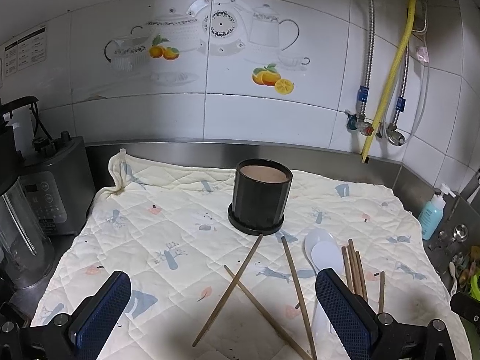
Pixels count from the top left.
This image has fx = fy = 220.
Q: The black round holder at x=261, y=193 width, in centimeters?
A: 9.6 cm wide.
Q: Measure how far the black round holder at x=261, y=193 and the quilted cream cloth at x=162, y=228 are from each other. (Unit: centimeters)
A: ~18.9 cm
Q: How long would the black round holder at x=261, y=193 be if I held it up to a ruler, in centimeters?
A: 15.3 cm, roughly.
Q: depth of the wooden chopstick at x=287, y=251
(Unit: centimeters)
A: The camera is 37.8 cm from the wooden chopstick at x=287, y=251.
